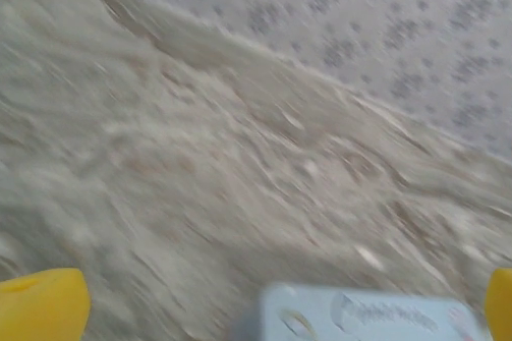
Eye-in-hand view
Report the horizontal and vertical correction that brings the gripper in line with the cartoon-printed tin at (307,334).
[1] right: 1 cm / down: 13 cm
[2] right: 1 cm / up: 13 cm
[1] right: 1 cm / down: 13 cm
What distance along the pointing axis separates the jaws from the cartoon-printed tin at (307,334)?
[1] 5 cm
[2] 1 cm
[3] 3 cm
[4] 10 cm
[4] 10 cm
